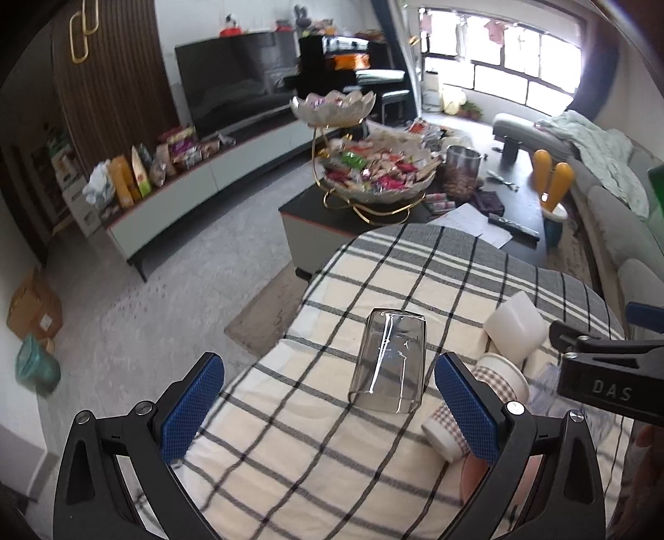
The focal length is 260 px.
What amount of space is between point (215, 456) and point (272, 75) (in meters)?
2.24

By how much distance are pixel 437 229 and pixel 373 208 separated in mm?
181

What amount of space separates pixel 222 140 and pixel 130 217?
733 mm

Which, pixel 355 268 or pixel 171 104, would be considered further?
pixel 171 104

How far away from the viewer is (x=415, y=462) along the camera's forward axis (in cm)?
19.1

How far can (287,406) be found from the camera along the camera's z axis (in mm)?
243

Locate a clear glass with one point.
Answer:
(390, 366)

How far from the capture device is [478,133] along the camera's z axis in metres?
2.46

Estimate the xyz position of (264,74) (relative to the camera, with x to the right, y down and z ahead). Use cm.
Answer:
(-48.8, -157.7, 140.8)

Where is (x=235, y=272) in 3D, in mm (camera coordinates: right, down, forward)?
(-424, -46, 1109)

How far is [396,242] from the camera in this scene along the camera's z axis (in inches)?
15.43

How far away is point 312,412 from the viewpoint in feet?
0.78

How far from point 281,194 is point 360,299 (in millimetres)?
1407

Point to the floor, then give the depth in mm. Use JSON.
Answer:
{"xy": [166, 299], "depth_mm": 1036}

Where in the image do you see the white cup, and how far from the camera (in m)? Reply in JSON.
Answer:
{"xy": [517, 330], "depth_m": 0.216}

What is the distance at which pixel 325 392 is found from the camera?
0.25 meters

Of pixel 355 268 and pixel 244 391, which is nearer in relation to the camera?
pixel 244 391

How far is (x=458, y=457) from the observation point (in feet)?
0.52

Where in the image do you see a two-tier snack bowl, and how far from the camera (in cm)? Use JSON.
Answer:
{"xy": [374, 170], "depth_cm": 56.2}

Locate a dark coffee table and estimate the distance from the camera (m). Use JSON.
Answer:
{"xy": [323, 216], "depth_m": 0.616}

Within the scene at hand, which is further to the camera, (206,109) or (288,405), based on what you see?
(206,109)

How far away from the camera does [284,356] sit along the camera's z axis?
0.930 ft

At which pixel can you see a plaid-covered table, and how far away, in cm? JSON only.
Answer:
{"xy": [316, 465], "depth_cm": 19.9}
